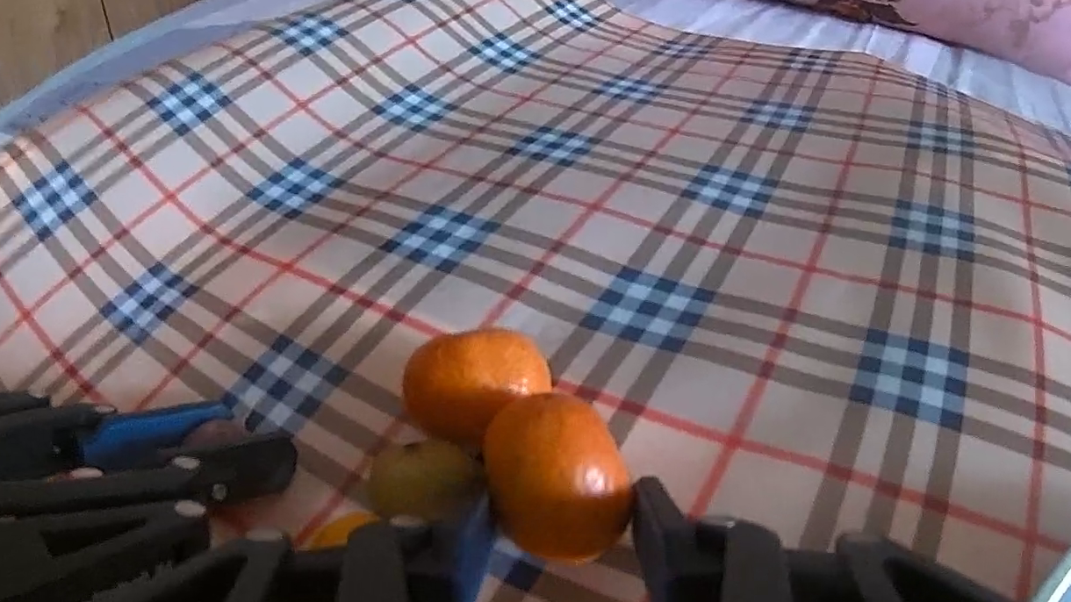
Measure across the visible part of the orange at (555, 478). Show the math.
True size ~ 3.8 cm
Edges: (519, 400), (592, 558)
Apparent size = sqrt((592 - 519)**2 + (558 - 400)**2) = 174 px
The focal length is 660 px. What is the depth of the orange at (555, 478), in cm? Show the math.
Distance from the camera = focal length * true size / apparent size = 660 * 3.8 / 174 = 14.4 cm
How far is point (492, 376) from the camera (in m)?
0.176
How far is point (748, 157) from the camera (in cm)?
33.6
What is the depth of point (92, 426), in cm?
15.7
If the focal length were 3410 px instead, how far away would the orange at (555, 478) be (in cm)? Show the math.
Distance from the camera = focal length * true size / apparent size = 3410 * 3.8 / 174 = 74.5 cm
